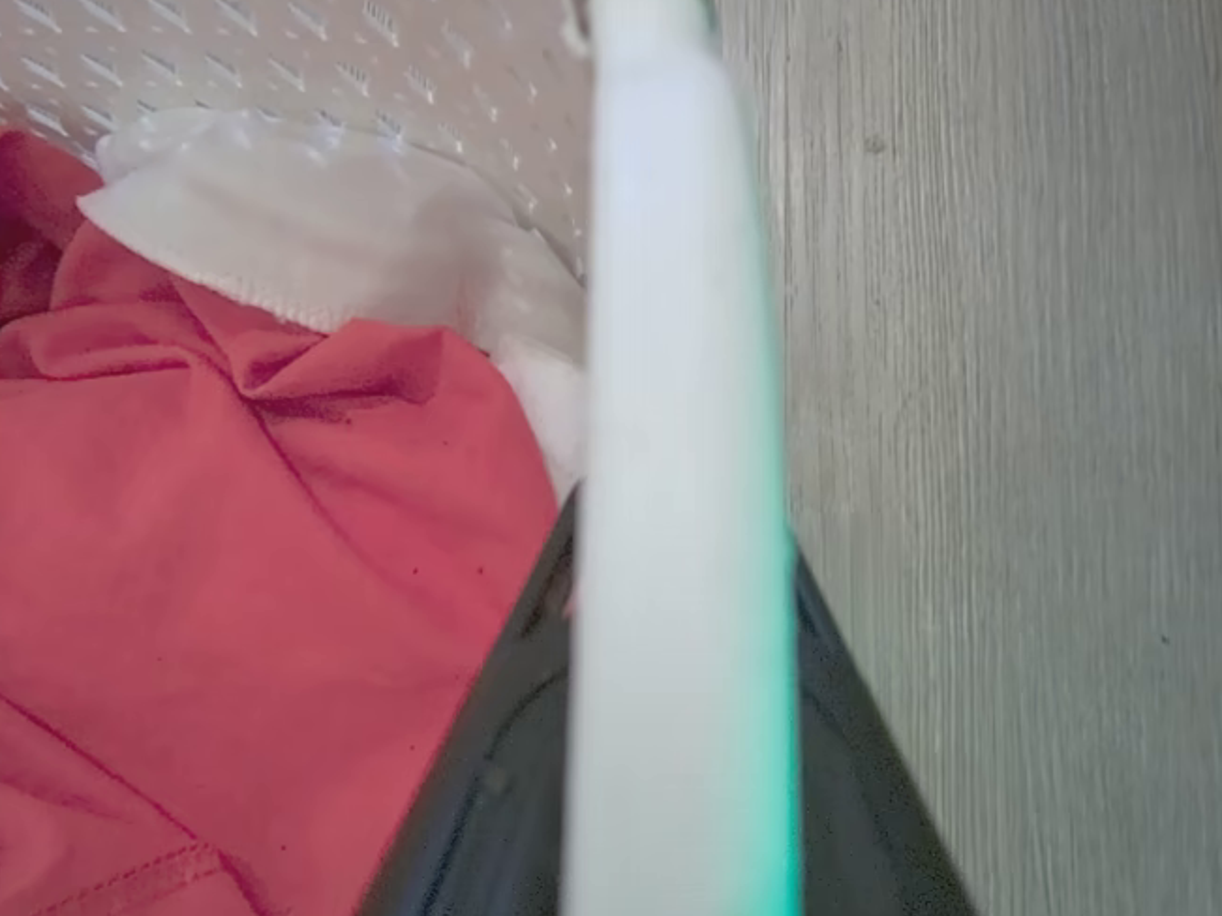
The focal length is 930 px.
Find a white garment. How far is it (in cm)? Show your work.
Position in the image: (325, 222)
Edges: (328, 330), (429, 154)
Apparent size = √((429 - 328)² + (330 - 154)²) = 203 px
Actual size ≈ 4.0 cm
Depth = focal length · actual size / apparent size = 930 · 4.0 / 203 = 18.3 cm
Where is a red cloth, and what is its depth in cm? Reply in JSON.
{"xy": [15, 556], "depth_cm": 15.9}
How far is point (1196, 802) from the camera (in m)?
0.229
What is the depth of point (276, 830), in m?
0.159
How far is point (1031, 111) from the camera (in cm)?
26.6
